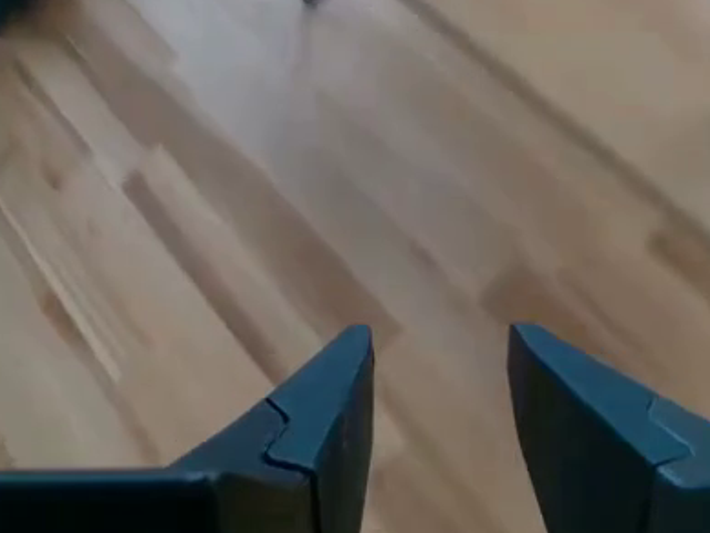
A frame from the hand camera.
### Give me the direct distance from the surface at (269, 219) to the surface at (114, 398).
The straight-line distance between the surface at (269, 219) and the surface at (114, 398) is 16.3 cm.

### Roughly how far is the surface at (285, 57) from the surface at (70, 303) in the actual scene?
The distance from the surface at (285, 57) to the surface at (70, 303) is 23.9 cm.

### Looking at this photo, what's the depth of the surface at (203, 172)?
Measured from the camera, the surface at (203, 172) is 43.4 cm away.

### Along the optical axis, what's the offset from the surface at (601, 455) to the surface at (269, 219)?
The surface at (269, 219) is more remote from the camera than the surface at (601, 455) by 34.1 cm.

